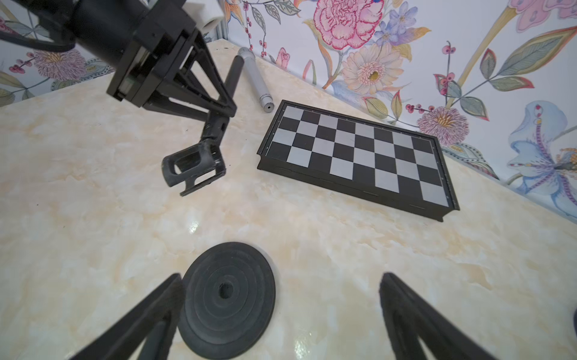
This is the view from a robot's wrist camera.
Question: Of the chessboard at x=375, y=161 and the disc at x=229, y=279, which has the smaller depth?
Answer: the disc

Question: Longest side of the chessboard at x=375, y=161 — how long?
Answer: 0.318 meters

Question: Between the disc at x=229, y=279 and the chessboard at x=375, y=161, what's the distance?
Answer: 0.282 meters

